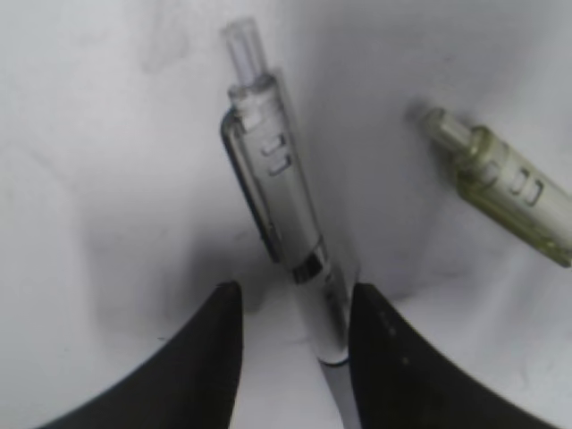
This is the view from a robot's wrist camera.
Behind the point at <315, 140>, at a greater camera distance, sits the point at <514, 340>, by 3.5 cm.
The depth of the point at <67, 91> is 10.0 cm.
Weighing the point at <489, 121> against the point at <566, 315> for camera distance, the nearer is the point at <489, 121>.
